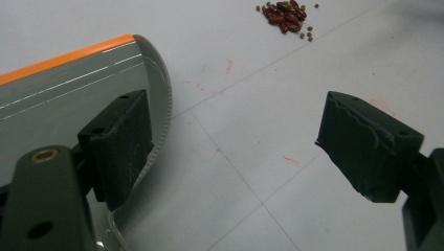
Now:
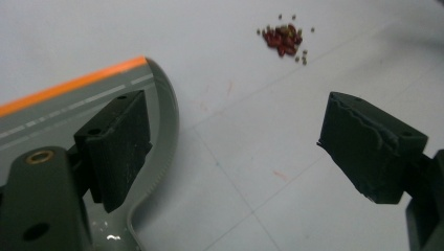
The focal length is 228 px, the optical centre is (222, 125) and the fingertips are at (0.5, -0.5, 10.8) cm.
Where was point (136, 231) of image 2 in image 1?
[121, 231]
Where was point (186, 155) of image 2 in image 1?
[182, 140]
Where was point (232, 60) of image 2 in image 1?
[231, 37]
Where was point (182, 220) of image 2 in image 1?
[179, 215]
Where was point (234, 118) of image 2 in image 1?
[235, 99]
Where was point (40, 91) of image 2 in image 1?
[12, 70]
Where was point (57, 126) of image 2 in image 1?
[32, 107]
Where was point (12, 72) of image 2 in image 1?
out of view
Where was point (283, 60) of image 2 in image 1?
[286, 37]
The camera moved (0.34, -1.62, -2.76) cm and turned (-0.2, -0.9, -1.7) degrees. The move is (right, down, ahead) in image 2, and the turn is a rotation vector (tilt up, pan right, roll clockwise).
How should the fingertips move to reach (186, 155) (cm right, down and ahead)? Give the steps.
Match in image 1: (182, 140)
Lens distortion: small
With the camera's turn undone = (182, 140) rotated by (0.2, 0.9, 1.7) degrees = (185, 138)
Disparity in y = 138 - 155 = -17 px
Pixels from centre = 138 - 125 = 13 px
Depth = (focal length × move down - pixels from centre × move ahead) / disparity = (228 × (-1.62) - 13 × (-2.76)) / (-17) = (-369.36 - (-35.88)) / (-17) = -333.48 / (-17) = 19.6 cm
Right of the camera = (x - centre x) × depth / focal length = (186 - 222) × 19.6 / 228 = -3.1 cm
Down from the camera = (y - centre y) × depth / focal length = (155 - 125) × 19.6 / 228 = 2.6 cm
From the fingertips = (right, down, depth) - fingertips = (-3.1, 2.6, 19.6) - (0.5, -0.5, 10.8) = (-3.6, 3.1, 8.8) cm
Between the fingers? no
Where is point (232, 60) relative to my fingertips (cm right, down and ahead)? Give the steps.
Match in image 1: (231, 37)
Lens distortion: small
With the camera's turn undone = (231, 37) rotated by (0.2, 0.9, 1.7) degrees = (237, 36)
Disparity in y = 36 - 60 = -24 px
Pixels from centre = 36 - 125 = -89 px
Depth = (focal length × move down - pixels from centre × move ahead) / disparity = (228 × (-1.62) - (-89) × (-2.76)) / (-24) = (-369.36 - 245.64) / (-24) = -615 / (-24) = 25.6 cm
Right of the camera = (x - centre x) × depth / focal length = (232 - 222) × 25.6 / 228 = 1.1 cm
Down from the camera = (y - centre y) × depth / focal length = (60 - 125) × 25.6 / 228 = -7.3 cm
From the fingertips = (right, down, depth) - fingertips = (1.1, -7.3, 25.6) - (0.5, -0.5, 10.8) = (0.6, -6.8, 14.8) cm
Between the fingers? no
